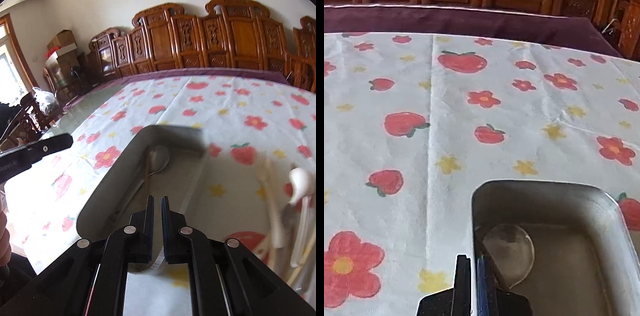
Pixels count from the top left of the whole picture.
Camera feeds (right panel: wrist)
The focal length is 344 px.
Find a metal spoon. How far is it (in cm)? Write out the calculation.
Location: (510, 251)
Edge pixels: (500, 223), (522, 281)
Apparent span = √((522 − 500)² + (281 − 223)²) = 62 px
Real span ≈ 5.0 cm
Distance = focal length × real span / apparent span = 344 × 5.0 / 62 = 27.7 cm
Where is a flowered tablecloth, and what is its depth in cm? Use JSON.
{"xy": [342, 147], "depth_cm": 35.0}
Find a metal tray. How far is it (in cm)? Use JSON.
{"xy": [620, 248], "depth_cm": 24.9}
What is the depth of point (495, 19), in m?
1.028
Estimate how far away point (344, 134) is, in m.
0.369
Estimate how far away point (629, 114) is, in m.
0.487
